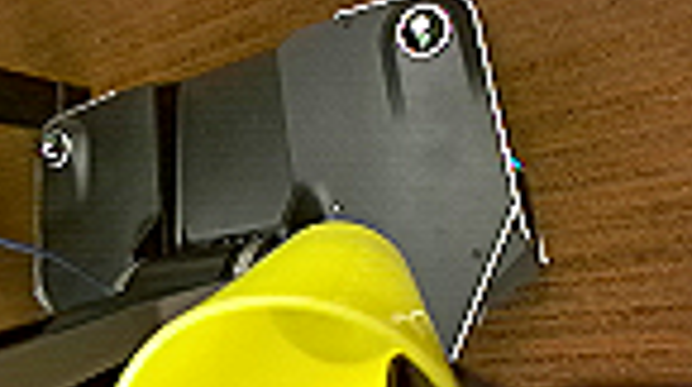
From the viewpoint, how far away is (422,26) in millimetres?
433

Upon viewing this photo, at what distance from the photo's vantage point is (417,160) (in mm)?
435

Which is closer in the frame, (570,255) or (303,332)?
(303,332)

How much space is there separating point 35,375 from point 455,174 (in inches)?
13.65

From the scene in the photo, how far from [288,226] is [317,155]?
84 mm

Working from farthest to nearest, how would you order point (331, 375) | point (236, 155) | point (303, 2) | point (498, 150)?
1. point (303, 2)
2. point (236, 155)
3. point (498, 150)
4. point (331, 375)

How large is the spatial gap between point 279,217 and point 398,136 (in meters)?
0.178

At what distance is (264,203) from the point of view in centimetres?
53.1

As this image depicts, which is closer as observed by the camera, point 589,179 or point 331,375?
point 331,375

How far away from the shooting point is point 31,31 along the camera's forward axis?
100.6cm

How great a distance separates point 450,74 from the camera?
428 mm

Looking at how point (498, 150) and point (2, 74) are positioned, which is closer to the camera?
point (498, 150)

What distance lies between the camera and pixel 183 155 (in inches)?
23.55

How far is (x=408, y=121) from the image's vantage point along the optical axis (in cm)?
44.2

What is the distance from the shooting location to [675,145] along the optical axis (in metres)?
0.566

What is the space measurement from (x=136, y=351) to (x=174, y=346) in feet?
0.584

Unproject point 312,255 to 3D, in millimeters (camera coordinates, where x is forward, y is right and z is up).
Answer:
(151, -11, -21)

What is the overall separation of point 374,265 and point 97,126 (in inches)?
23.54

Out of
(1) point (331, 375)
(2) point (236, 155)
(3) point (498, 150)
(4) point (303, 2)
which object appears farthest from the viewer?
(4) point (303, 2)

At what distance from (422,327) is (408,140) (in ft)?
1.096

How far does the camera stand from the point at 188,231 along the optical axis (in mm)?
574

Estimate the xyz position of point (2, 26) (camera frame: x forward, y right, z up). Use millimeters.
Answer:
(1024, -810, 396)

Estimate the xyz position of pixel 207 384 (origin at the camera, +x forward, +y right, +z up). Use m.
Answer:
(0.128, -0.040, -0.056)
